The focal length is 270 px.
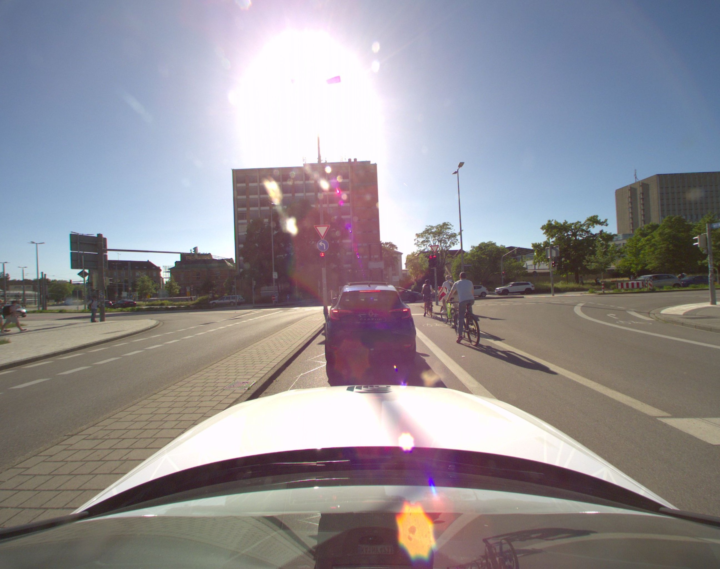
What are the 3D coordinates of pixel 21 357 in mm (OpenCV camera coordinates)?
(-9102, 1938, 7140)

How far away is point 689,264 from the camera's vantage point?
45.3 meters

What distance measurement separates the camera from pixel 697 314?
988 centimetres

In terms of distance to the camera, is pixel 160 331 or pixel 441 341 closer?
pixel 441 341

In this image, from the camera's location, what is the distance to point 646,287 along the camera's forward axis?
23144 millimetres

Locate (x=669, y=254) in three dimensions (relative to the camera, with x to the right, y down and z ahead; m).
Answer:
(51.11, -4.73, 45.21)

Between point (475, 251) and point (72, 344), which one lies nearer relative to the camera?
point (72, 344)

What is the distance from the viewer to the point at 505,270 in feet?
135

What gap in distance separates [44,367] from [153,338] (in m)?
3.38

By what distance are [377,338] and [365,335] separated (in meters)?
0.23

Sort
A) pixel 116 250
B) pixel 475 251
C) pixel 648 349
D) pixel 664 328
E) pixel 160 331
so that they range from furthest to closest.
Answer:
pixel 475 251, pixel 116 250, pixel 160 331, pixel 664 328, pixel 648 349

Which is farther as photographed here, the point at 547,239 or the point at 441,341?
the point at 547,239

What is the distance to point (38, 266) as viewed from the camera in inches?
2278

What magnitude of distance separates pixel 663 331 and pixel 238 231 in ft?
285

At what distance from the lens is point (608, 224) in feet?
142

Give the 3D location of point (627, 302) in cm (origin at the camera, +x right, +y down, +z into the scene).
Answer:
(1370, 102, 1410)

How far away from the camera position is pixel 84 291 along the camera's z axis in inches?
1668

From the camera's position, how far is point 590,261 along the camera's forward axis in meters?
41.5

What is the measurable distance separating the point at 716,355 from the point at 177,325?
18.6 meters

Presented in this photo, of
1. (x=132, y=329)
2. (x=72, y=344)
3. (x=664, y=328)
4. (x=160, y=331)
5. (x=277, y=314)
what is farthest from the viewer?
(x=277, y=314)

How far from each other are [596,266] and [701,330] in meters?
35.5

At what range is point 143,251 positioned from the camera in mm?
22013

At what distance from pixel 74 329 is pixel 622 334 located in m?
23.8
